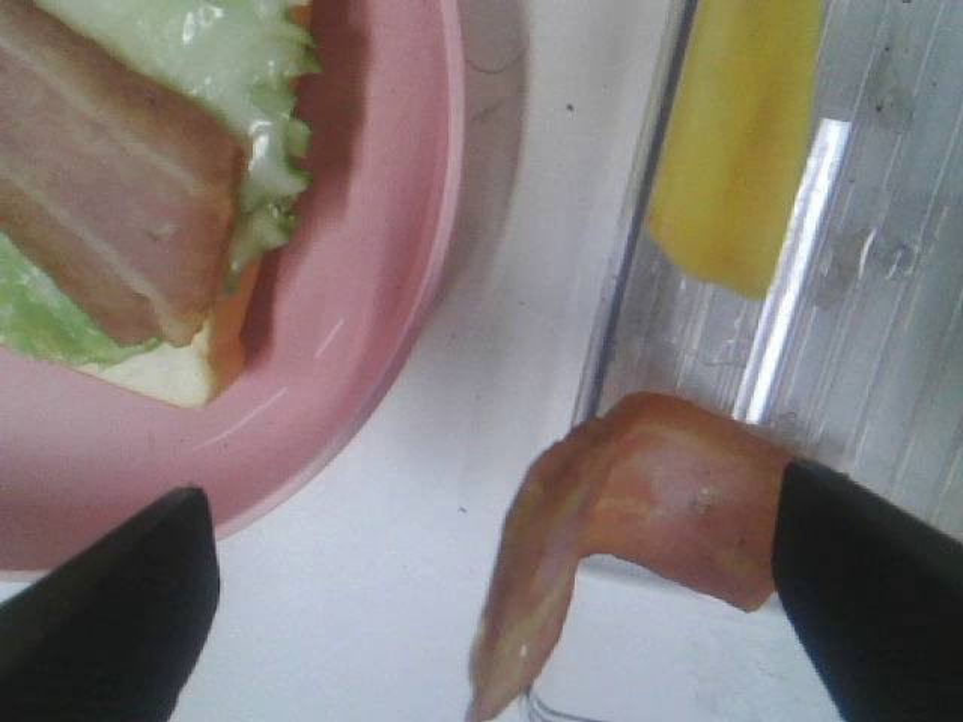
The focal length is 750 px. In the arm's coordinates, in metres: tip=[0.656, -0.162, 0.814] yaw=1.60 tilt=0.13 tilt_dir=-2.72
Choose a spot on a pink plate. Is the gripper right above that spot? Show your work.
Pink plate: pixel (92, 450)
Going straight down, the gripper lands at: (483, 529)
Error right in the image ≈ -0.096 m
Error up in the image ≈ -0.014 m, ignoring height (the point only appears above the landing spot because of the viewpoint)
Image right, in the arm's axes = (cos(yaw), sin(yaw)) = (cos(1.60), sin(1.60)) = (-0.029, 1.000)
Image up, in the arm's axes = (-sin(yaw), cos(yaw)) = (-1.000, -0.029)
Move = error right × image right + error up × image up = -0.096 × (-0.029, 1.000) + (-0.014) × (-1.000, -0.029) = (0.017, -0.096) m
Target = tip + move = (0.656, -0.162) + (0.017, -0.096) = (0.673, -0.258) m
Distance to move = √(0.017² + (-0.096)²) = 0.097 m
Lined up (within 0.02 m)? 0.097 ≥ 0.02, so no
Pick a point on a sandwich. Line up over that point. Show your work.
Sandwich: pixel (155, 139)
Going straight down, the gripper lands at: (483, 529)
Error right in the image ≈ -0.062 m
Error up in the image ≈ 0.060 m
Image right, in the arm's axes = (cos(yaw), sin(yaw)) = (cos(1.60), sin(1.60)) = (-0.029, 1.000)
Image up, in the arm's axes = (-sin(yaw), cos(yaw)) = (-1.000, -0.029)
Move = error right × image right + error up × image up = -0.062 × (-0.029, 1.000) + 0.060 × (-1.000, -0.029) = (-0.058, -0.064) m
Target = tip + move = (0.656, -0.162) + (-0.058, -0.064) = (0.598, -0.226) m
Distance to move = √((-0.058)² + (-0.064)²) = 0.086 m
Already lined up (within 0.02 m)? 0.086 ≥ 0.02, so no
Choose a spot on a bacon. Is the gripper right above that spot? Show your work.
Bacon: pixel (118, 173)
Going straight down, the gripper lands at: (483, 529)
Error right in the image ≈ -0.071 m
Error up in the image ≈ 0.053 m
Image right, in the arm's axes = (cos(yaw), sin(yaw)) = (cos(1.60), sin(1.60)) = (-0.029, 1.000)
Image up, in the arm's axes = (-sin(yaw), cos(yaw)) = (-1.000, -0.029)
Move = error right × image right + error up × image up = -0.071 × (-0.029, 1.000) + 0.053 × (-1.000, -0.029) = (-0.051, -0.073) m
Target = tip + move = (0.656, -0.162) + (-0.051, -0.073) = (0.605, -0.235) m
Distance to move = √((-0.051)² + (-0.073)²) = 0.089 m
Lined up (within 0.02 m)? 0.089 ≥ 0.02, so no
